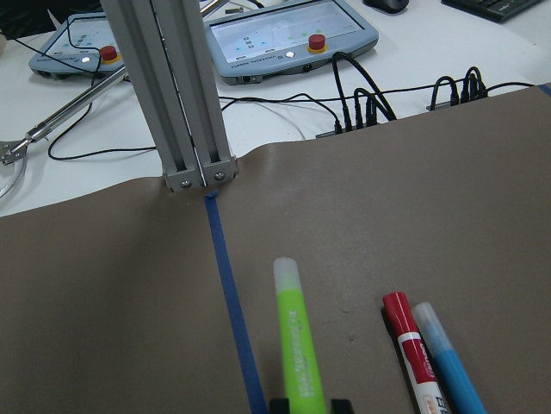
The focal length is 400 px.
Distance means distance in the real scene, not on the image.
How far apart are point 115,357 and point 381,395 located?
0.605ft

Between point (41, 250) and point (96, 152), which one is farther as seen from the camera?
point (96, 152)

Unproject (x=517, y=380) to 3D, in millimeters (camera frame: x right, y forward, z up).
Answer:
(155, 253, -112)

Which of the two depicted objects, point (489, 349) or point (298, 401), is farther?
point (489, 349)

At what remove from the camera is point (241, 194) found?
378 mm

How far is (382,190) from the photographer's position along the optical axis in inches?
14.62

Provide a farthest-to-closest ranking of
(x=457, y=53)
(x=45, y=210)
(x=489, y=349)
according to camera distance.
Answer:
(x=457, y=53) → (x=45, y=210) → (x=489, y=349)

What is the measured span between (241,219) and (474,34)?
0.672m

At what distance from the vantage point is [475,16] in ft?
2.646

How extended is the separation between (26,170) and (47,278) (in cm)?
33.9

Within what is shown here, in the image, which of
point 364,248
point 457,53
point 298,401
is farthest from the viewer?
point 457,53

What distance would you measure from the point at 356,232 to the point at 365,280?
0.156 feet

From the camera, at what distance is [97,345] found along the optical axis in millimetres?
290

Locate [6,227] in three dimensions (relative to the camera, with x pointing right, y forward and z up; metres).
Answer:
(-0.254, 0.373, -0.020)

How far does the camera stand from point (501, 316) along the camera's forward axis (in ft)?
0.927

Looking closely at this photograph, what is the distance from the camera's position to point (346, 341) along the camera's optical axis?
279 millimetres

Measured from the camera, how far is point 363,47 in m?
0.718

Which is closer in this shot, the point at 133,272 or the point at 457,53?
the point at 133,272

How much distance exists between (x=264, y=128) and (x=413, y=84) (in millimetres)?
265

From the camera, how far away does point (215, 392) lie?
0.861 feet

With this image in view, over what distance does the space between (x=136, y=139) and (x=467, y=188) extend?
1.580ft

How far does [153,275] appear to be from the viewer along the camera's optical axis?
32.7 cm

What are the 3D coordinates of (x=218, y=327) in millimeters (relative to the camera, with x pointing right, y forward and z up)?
(-42, 292, -90)
